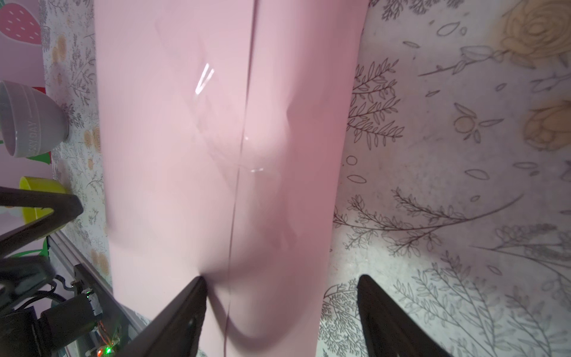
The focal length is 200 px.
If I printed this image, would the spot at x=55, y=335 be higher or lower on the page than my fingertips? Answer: lower
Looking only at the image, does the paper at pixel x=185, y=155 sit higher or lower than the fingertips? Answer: higher
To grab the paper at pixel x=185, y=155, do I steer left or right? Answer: left
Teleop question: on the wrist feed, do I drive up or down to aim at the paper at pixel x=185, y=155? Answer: up
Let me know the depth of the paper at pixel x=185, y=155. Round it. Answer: about 8 cm
